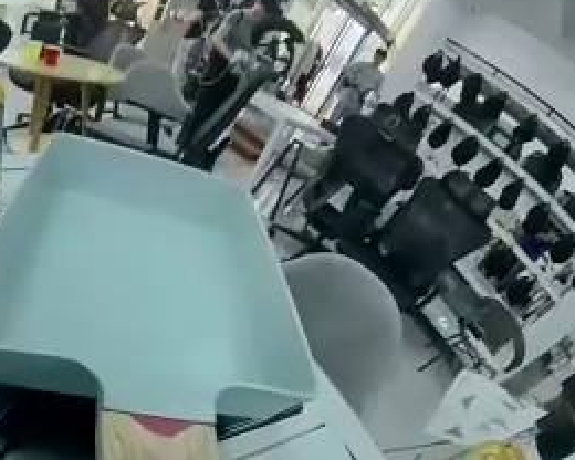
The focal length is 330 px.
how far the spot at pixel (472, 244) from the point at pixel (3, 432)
about 2.28m
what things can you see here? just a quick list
tray, chairs, tables, cups, people, shelves with dark items
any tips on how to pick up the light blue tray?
grip it by the rim, keep it level
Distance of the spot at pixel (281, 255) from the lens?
about 2.42m
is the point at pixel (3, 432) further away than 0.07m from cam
yes
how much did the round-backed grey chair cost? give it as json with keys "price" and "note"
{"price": null, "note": "can't tell from a photo"}
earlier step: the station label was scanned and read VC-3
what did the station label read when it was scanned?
it read VC-3
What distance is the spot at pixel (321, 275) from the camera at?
about 0.74m
